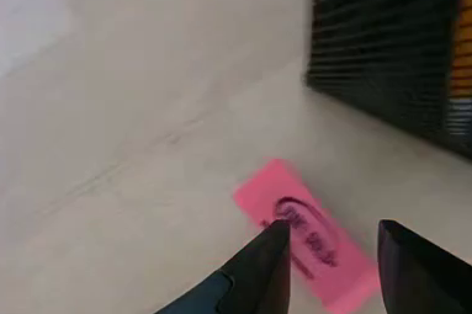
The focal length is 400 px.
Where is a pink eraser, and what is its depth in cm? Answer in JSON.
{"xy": [333, 264], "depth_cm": 12.4}
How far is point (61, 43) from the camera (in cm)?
13.7
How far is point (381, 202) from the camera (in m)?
0.129
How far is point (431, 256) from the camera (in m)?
0.080
